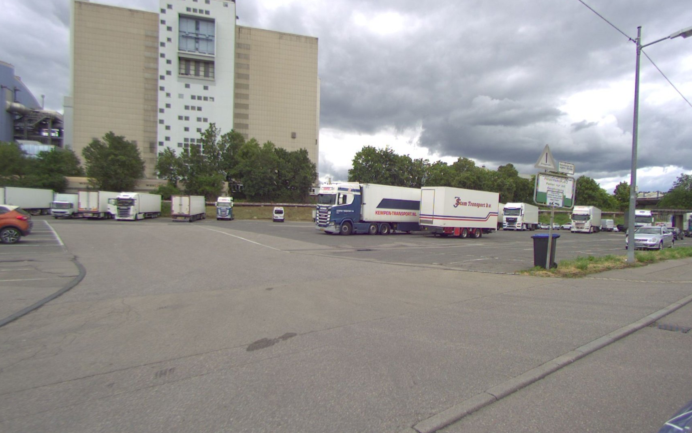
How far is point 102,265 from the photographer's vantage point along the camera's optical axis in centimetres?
1071

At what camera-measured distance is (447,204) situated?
31612 millimetres

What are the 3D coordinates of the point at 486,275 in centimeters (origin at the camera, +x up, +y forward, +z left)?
(-142, 999, -354)

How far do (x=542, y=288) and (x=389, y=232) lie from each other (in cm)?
2534

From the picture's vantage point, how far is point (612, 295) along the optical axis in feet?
26.6

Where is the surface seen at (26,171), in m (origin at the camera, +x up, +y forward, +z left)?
(7.67, 73.30, 57.09)

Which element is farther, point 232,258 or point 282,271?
point 232,258

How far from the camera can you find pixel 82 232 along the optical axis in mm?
22221

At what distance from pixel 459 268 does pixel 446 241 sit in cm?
1643

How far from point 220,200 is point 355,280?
6663cm

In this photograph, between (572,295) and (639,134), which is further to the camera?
(639,134)

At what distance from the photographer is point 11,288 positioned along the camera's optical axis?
7080 millimetres

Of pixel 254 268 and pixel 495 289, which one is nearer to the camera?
pixel 495 289

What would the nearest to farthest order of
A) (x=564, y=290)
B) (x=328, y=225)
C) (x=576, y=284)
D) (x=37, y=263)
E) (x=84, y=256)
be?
(x=564, y=290), (x=576, y=284), (x=37, y=263), (x=84, y=256), (x=328, y=225)

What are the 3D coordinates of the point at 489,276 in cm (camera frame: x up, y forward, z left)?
(-144, 989, -358)

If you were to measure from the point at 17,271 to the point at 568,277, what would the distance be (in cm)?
1330

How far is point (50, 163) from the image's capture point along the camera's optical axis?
75163mm

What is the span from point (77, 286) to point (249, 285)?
306cm

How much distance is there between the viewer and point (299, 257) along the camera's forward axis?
13.9 meters

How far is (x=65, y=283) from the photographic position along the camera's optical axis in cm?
780

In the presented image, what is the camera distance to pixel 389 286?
813 cm

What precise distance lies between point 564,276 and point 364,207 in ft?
70.7

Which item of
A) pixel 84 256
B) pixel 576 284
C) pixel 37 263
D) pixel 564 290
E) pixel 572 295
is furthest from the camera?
pixel 84 256
